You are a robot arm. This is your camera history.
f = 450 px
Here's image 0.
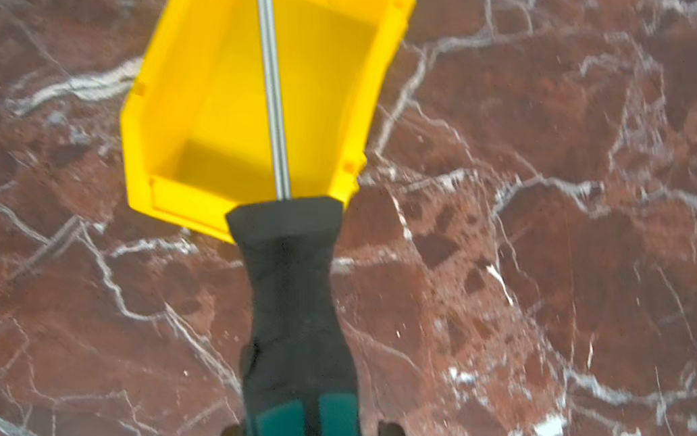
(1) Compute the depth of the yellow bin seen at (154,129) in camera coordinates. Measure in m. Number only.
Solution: 0.243
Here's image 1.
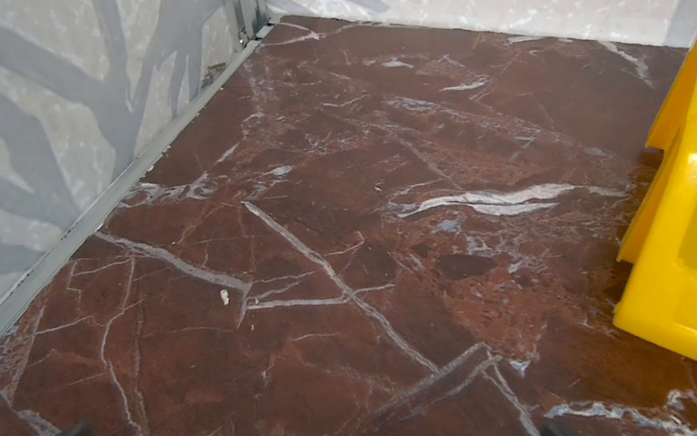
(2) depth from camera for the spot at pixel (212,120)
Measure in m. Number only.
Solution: 0.324
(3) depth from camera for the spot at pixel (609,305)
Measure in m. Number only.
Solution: 0.216
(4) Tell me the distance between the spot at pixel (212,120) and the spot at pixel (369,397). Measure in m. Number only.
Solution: 0.218
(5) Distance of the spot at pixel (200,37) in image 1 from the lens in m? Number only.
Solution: 0.429
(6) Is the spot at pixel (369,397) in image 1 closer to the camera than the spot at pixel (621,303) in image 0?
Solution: yes
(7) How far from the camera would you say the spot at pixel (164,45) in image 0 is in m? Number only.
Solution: 0.226
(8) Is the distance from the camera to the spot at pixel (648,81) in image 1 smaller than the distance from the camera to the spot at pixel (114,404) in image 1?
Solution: no
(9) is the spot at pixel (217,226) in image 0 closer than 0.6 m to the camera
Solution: yes
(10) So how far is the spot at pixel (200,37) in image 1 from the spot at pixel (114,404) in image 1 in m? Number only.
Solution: 0.340
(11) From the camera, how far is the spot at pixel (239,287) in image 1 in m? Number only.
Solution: 0.230
